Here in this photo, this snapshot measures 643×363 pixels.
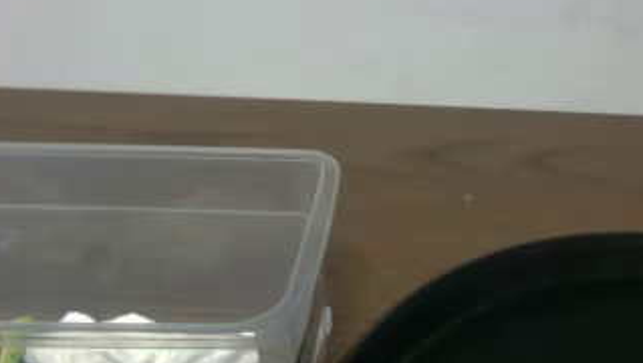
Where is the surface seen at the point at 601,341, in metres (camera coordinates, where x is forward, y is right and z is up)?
(0.316, 0.144, -0.083)

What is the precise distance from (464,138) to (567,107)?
0.379 ft

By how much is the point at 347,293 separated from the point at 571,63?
0.321 meters

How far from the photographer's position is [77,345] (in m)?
0.221

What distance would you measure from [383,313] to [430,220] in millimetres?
99

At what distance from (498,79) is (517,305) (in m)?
0.288

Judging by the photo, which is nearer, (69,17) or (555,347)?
(555,347)

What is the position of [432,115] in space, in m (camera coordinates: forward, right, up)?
(0.582, 0.100, 0.059)

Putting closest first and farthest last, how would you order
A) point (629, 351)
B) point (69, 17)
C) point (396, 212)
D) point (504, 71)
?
1. point (629, 351)
2. point (396, 212)
3. point (504, 71)
4. point (69, 17)

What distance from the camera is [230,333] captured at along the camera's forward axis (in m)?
0.212

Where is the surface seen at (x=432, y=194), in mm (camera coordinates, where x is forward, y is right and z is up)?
(465, 80, -9)

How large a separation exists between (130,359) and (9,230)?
18.7cm

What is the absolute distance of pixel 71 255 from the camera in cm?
37.8

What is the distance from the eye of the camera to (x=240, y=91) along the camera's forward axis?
25.27 inches

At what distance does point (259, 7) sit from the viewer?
0.595 m

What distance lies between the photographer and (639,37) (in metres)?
0.533

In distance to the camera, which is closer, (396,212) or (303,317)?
(303,317)

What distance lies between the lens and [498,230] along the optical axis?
418 mm

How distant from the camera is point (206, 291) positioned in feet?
1.210

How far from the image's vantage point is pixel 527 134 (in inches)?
21.42

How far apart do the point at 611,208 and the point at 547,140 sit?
11.2cm

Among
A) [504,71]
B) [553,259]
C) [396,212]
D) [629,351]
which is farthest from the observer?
[504,71]

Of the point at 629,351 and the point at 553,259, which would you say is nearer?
the point at 629,351
